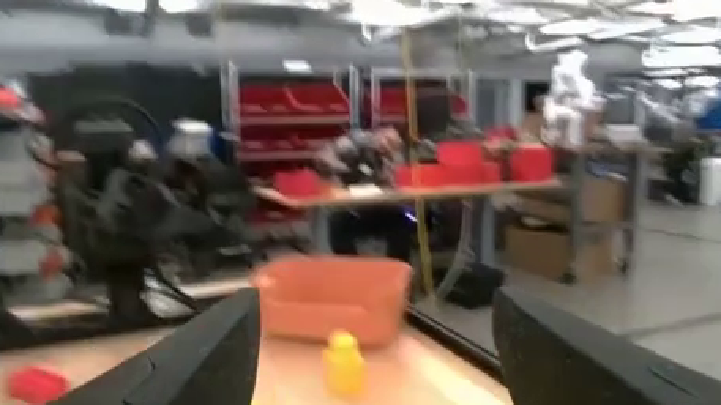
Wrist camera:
The range from the camera to the point at (98, 57) is 13.3 ft.
The range from the camera to the point at (365, 358) is 2.0 ft.
The range from the camera to the point at (639, 259) is 13.6 ft.
The range from the camera to the point at (59, 320) is 2.2 ft.
The range from the camera to the point at (620, 322) is 9.4 ft.
The range from the camera to the point at (657, 238) is 15.5 ft.
The distance from the point at (365, 358) to the point at (620, 322) is 8.9 ft.
